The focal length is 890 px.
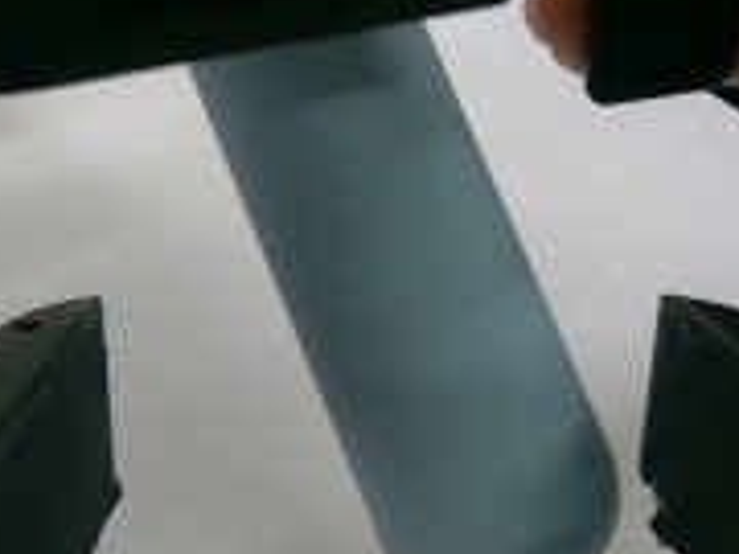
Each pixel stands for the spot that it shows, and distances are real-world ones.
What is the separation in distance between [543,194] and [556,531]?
0.738ft

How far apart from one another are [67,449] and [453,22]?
353 mm

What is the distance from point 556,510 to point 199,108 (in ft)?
0.668

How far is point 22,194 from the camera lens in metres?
0.213

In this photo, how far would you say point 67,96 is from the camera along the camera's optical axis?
253mm

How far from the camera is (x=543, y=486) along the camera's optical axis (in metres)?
0.101

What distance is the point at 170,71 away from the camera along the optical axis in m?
0.284

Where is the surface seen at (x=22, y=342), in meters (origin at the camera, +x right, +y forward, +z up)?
(-0.035, 0.087, -0.007)

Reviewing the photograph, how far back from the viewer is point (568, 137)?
1.183 feet

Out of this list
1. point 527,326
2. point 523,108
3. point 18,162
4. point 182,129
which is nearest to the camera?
point 527,326

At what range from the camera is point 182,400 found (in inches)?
7.27

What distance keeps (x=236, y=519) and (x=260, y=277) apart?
7.4cm

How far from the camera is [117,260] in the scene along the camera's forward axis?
0.209 metres

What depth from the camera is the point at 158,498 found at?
165mm

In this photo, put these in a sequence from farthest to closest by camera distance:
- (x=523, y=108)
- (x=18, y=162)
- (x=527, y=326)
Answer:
(x=523, y=108), (x=18, y=162), (x=527, y=326)

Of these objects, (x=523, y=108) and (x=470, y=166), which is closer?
(x=470, y=166)

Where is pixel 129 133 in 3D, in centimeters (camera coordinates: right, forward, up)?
(-6.9, 25.1, 4.1)

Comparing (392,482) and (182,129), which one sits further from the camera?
(182,129)

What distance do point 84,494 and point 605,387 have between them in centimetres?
18.0

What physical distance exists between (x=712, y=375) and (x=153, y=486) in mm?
110

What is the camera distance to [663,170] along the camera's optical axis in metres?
0.371

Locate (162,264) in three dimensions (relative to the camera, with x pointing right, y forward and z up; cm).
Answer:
(-5.1, 21.5, 0.3)

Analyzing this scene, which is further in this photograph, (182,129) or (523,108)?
(523,108)
